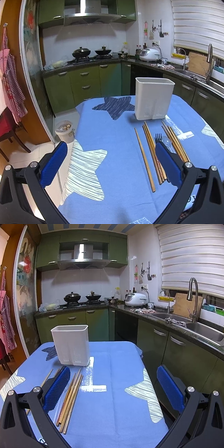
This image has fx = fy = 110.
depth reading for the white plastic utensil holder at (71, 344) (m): 0.378
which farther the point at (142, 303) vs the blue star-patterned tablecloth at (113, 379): point at (142, 303)
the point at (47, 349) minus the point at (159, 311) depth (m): -0.648
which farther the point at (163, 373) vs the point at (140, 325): point at (140, 325)
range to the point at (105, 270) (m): 2.044
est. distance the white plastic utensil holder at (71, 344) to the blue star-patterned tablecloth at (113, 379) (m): 0.200
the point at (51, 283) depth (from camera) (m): 1.731
